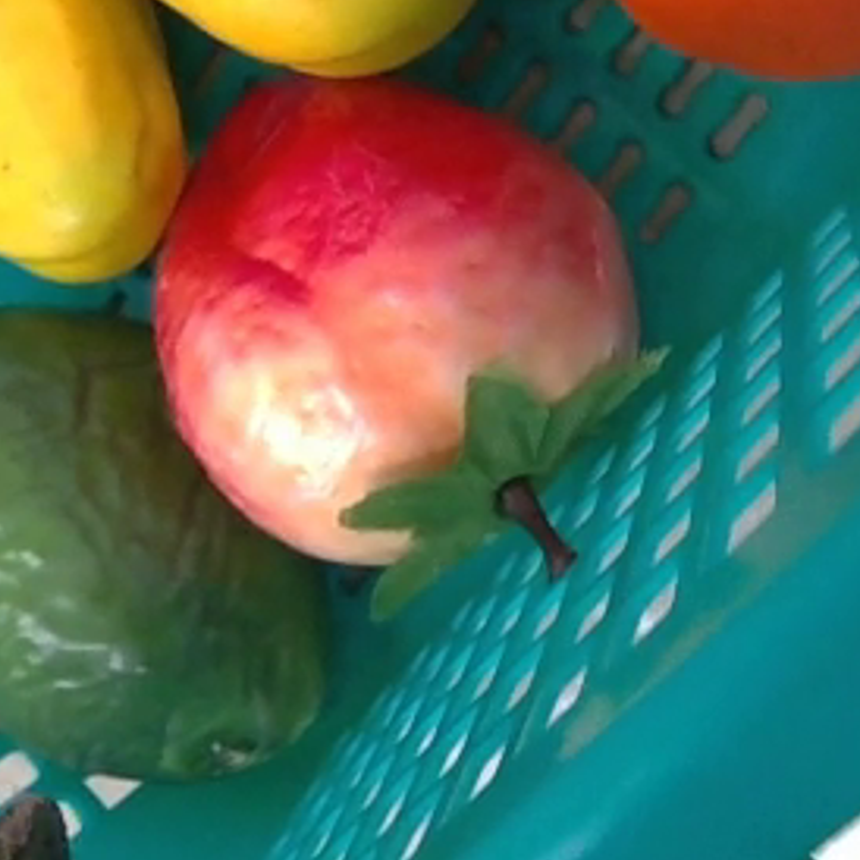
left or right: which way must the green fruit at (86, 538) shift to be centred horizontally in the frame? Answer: right
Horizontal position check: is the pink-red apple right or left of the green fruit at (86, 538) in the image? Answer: right
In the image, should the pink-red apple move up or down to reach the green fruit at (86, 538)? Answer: down
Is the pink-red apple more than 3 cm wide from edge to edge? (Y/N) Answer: Y
